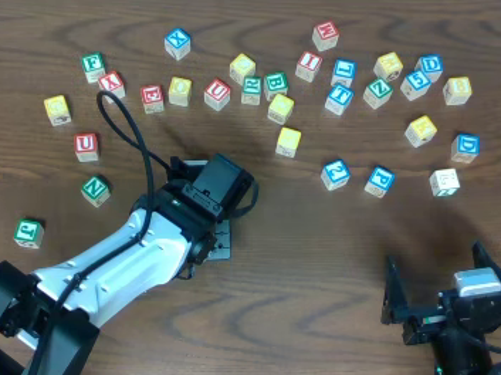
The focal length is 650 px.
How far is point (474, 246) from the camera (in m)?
0.75
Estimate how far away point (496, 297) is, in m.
0.72
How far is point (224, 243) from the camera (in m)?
0.82
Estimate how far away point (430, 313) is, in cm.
69.6
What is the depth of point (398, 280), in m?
0.73
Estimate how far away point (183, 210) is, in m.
0.65
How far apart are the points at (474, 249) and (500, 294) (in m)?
0.07
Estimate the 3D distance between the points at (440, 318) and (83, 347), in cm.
41.8
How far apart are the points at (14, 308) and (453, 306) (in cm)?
46.0
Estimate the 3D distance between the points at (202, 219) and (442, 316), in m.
0.28
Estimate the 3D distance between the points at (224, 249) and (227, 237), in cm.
1.5
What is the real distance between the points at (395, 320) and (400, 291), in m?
0.03
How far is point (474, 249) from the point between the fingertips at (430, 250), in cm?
4.9
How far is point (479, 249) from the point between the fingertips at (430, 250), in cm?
5.2
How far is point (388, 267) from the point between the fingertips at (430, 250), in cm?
5.4
